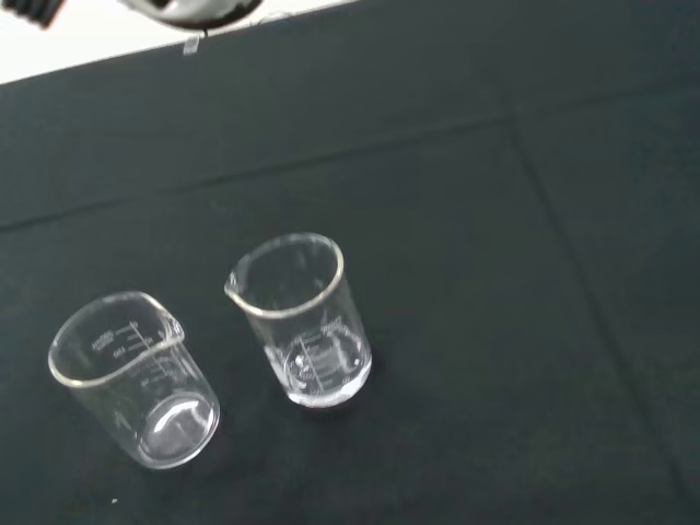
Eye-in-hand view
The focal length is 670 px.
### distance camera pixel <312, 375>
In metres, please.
0.407 m

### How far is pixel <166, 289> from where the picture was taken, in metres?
0.544 m

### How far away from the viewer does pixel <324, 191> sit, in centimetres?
59.0 cm

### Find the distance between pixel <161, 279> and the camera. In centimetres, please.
55.4 cm

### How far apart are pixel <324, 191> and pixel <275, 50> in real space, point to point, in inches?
11.6 in

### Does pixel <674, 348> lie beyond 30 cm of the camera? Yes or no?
Yes

